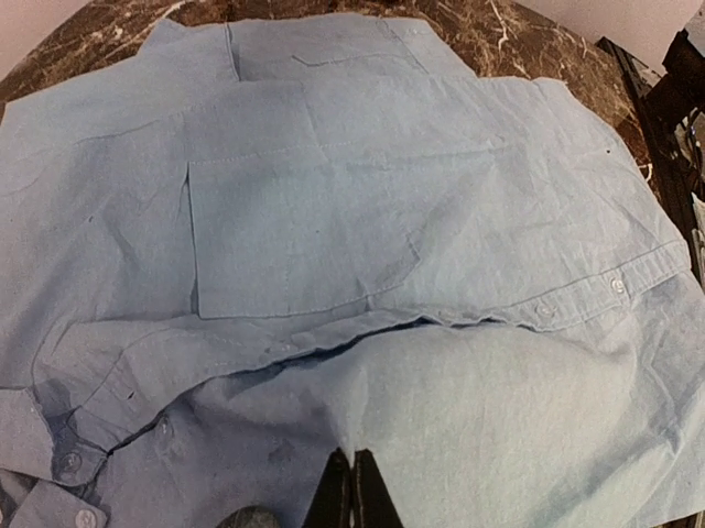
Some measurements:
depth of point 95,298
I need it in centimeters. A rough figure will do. 17 centimeters
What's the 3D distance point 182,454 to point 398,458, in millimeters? 96 millimeters
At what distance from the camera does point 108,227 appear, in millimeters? 191 millimeters
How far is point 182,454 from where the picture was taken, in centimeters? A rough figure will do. 15 centimeters
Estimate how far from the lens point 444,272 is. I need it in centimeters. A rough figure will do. 22 centimeters
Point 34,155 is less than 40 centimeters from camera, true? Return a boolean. True
